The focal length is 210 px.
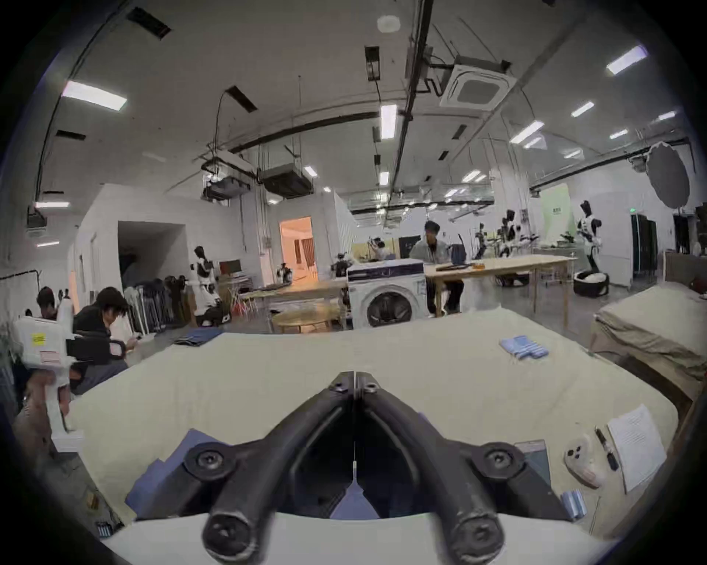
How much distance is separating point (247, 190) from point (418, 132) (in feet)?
20.551

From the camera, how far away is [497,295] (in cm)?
322.0

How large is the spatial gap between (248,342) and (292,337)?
0.835 feet

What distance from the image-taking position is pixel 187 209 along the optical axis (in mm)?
3950

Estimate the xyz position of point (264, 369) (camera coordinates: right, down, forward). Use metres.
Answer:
(-0.348, 0.341, 0.725)

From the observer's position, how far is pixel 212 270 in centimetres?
359.3

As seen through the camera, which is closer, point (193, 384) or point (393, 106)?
point (193, 384)

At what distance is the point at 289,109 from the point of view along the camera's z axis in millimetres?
4289

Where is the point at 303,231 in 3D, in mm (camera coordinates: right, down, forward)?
(-1683, -1717, 6771)

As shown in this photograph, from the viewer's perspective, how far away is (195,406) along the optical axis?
464mm

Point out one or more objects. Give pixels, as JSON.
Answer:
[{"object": "controller", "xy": [581, 462]}, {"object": "phone", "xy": [536, 458]}, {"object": "shirt", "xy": [151, 480]}]

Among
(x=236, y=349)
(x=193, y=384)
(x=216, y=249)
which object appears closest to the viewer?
(x=193, y=384)

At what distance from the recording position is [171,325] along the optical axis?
3.561 m

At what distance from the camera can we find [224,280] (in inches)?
186.95

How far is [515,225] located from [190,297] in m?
7.229

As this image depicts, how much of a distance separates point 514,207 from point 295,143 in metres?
7.533

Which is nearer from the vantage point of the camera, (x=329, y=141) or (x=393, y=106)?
(x=393, y=106)

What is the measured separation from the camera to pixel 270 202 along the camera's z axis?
6381 mm
